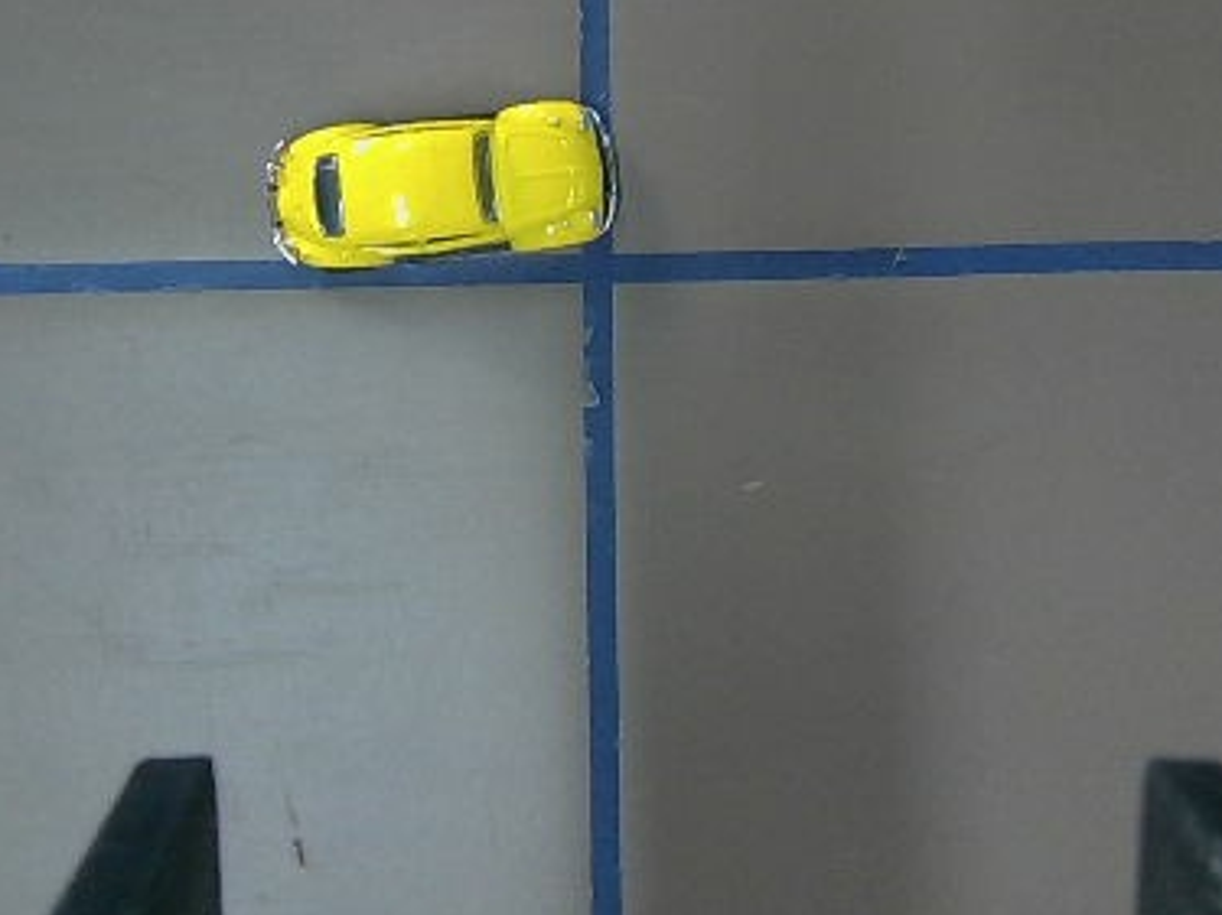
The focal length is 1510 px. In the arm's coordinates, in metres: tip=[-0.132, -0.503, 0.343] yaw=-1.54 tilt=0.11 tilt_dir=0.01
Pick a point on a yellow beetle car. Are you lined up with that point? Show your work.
Yellow beetle car: pixel (363, 197)
Where the gripper would land: (586, 427)
Offset right in the picture ≈ -0.070 m
Offset up in the picture ≈ 0.077 m
Picture right, in the arm's axes = (cos(yaw), sin(yaw)) = (cos(-1.54), sin(-1.54)) = (0.031, -1.000)
Picture up, in the arm's axes = (-sin(yaw), cos(yaw)) = (1.000, 0.031)
Move = offset right * picture right + offset up * picture up = -0.070 * (0.031, -1.000) + 0.077 * (1.000, 0.031) = (0.075, 0.072) m
New position = tip + move = (-0.132, -0.503) + (0.075, 0.072) = (-0.057, -0.431) m
Distance to move = sqrt(0.075^2 + 0.072^2) = 0.104 m
Lined up (within 0.02 m)? 0.104 >= 0.02, so no
